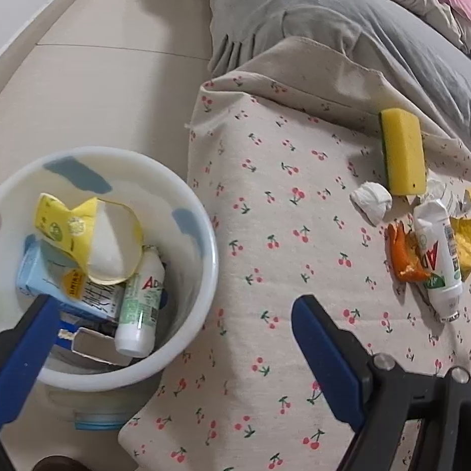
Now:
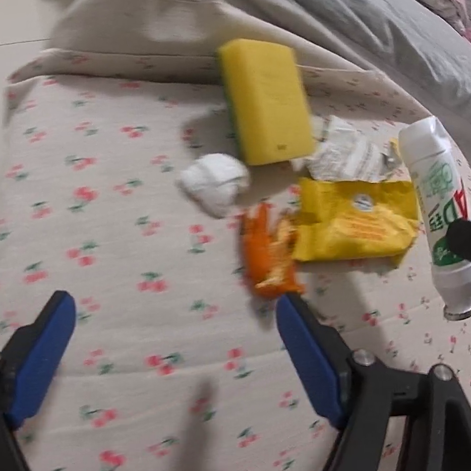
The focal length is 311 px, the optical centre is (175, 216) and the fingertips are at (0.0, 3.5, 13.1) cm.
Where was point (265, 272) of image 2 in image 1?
[405, 265]
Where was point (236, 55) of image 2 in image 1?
[394, 119]
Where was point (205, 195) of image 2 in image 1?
[368, 209]
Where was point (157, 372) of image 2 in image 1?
[348, 321]
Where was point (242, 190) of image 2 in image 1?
[388, 210]
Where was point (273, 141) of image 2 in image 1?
[411, 181]
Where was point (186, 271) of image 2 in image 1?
[361, 257]
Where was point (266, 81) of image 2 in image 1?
[409, 141]
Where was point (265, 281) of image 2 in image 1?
[404, 270]
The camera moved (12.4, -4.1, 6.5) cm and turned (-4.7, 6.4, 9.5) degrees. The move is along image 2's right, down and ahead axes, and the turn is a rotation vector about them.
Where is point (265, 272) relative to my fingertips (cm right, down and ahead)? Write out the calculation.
Same point in image 1: (405, 265)
Lens distortion: too large to triangulate
Depth by eye ≈ 17.0 cm
Right of the camera ≈ 5.2 cm
Down from the camera ≈ 3.2 cm
Offset = (right, down, depth) - fingertips = (5.2, 3.2, 17.0) - (0.0, 3.5, 13.1) = (5.2, -0.3, 3.9) cm
Between the fingers? no
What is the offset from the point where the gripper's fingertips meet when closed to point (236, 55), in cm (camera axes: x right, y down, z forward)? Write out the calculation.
Same point in image 1: (394, 119)
Lens distortion: too large to triangulate
Depth by eye ≈ 17.5 cm
Right of the camera ≈ 3.9 cm
Down from the camera ≈ -10.1 cm
Offset = (right, down, depth) - fingertips = (3.9, -10.1, 17.5) - (0.0, 3.5, 13.1) = (3.9, -13.6, 4.4) cm
Between the fingers? no
